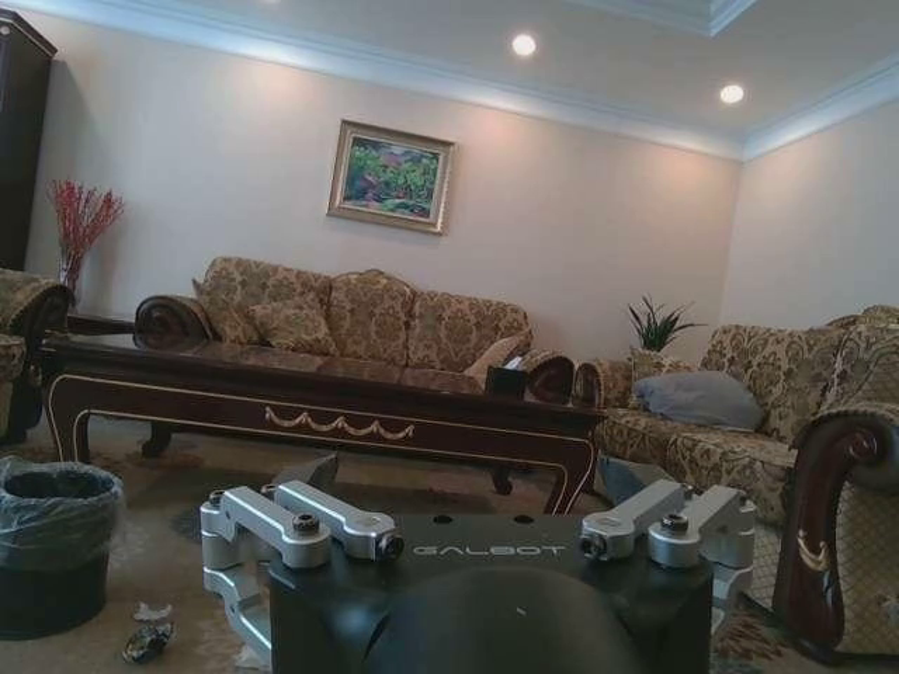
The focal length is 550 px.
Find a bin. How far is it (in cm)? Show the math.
Position in the image: (55, 542)
Edges: (61, 462), (61, 631)
Apparent size = 631 − 462 = 169 px
Actual size ≈ 32.8 cm
Distance from the camera = focal length × actual size / apparent size = 550 × 32.8 / 169 = 106.7 cm
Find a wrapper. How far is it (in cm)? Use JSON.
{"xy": [145, 642], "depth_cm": 96.0}
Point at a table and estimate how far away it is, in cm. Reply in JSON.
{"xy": [325, 402], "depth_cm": 159.8}
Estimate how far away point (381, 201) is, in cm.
355.8
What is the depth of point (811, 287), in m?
3.148
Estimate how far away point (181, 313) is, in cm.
259.3
